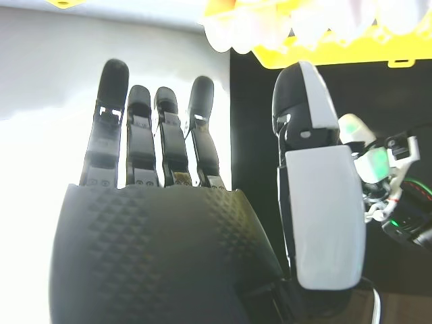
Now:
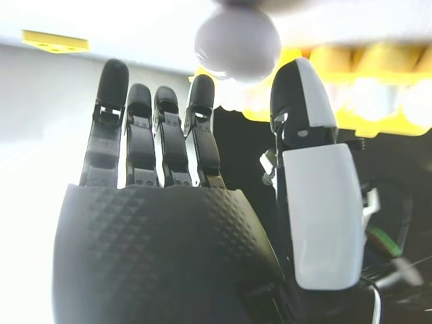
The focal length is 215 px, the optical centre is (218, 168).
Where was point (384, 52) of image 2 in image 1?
out of view
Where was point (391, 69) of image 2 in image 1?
out of view
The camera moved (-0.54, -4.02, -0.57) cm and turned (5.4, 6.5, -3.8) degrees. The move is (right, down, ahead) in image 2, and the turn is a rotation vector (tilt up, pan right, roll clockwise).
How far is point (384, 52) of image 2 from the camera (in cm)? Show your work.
Same point in image 1: out of view, so can't triangulate
Depth by eye ≈ 16.0 cm
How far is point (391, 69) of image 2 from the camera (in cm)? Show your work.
Same point in image 1: out of view, so can't triangulate
Depth by eye ≈ 15.8 cm
